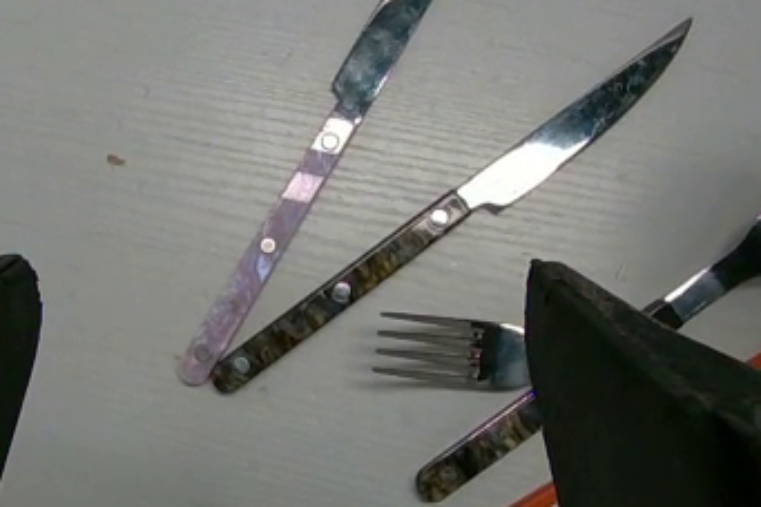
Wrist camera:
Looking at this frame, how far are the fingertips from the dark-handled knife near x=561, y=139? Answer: 22.0 cm.
